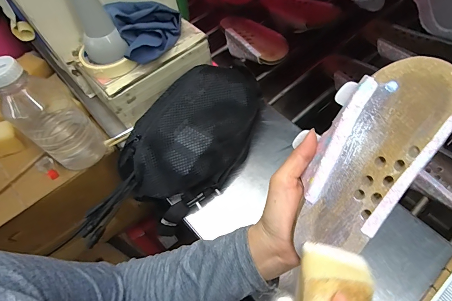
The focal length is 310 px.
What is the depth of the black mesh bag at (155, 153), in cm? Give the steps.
Edge pixels: (222, 67), (70, 258)
Actual span ≈ 36.3 cm
Span in pixels = √((222 − 70)² + (258 − 67)²) = 244 px
Depth = focal length × actual span ÷ span in pixels = 310 × 36.3 ÷ 244 = 46.1 cm
